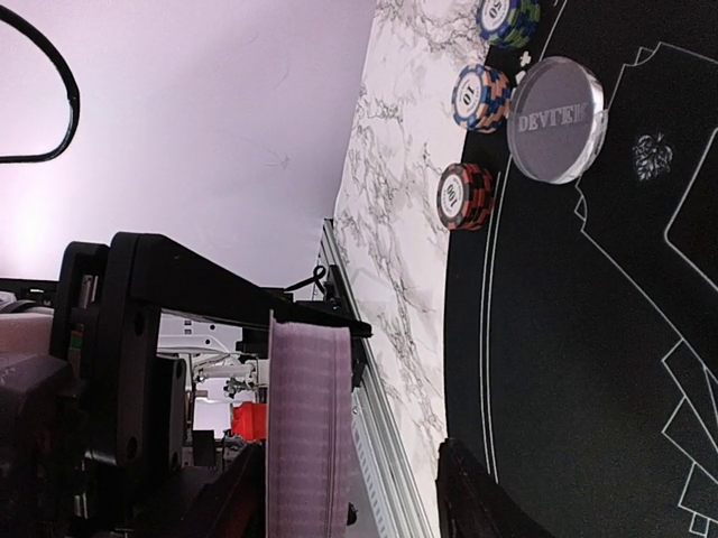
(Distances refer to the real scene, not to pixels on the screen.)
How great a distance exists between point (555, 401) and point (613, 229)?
3.19 inches

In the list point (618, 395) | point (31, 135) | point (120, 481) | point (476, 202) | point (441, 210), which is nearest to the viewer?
point (120, 481)

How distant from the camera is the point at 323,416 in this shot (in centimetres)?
8.1

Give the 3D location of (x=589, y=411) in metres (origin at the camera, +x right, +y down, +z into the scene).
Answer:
(0.100, 0.061, 0.133)

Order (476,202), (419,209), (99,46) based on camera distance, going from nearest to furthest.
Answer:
1. (476,202)
2. (419,209)
3. (99,46)

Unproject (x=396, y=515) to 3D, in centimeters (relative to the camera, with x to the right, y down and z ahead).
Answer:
(4.5, 23.8, 31.5)

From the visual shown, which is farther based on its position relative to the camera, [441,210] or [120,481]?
[441,210]

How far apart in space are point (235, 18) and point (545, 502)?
61.1 cm

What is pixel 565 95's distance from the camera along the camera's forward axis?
140 millimetres

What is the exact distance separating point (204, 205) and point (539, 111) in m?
0.59

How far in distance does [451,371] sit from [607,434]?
5.17 inches

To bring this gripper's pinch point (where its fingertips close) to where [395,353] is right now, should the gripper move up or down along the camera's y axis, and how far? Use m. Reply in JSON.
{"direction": "down", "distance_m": 0.029}

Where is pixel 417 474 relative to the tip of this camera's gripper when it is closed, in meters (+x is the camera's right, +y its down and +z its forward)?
(0.055, 0.119, 0.189)

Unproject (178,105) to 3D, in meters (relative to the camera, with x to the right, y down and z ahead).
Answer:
(-0.263, -0.246, 0.520)

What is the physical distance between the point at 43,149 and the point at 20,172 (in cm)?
7.9

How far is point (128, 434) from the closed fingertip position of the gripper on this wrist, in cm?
6.7

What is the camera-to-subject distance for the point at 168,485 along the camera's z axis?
0.392ft

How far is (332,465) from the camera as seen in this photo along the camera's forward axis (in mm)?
79

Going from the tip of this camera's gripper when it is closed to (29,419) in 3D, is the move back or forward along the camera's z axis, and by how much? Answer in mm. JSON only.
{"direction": "back", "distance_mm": 50}

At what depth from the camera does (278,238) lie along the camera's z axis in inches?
27.91

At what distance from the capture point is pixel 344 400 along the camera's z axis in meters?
0.08

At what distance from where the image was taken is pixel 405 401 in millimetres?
320

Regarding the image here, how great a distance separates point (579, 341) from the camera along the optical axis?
0.14 m

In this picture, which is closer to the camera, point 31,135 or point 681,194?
point 681,194

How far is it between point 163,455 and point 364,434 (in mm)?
330

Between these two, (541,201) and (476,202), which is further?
(476,202)

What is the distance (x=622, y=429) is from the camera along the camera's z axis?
0.376ft
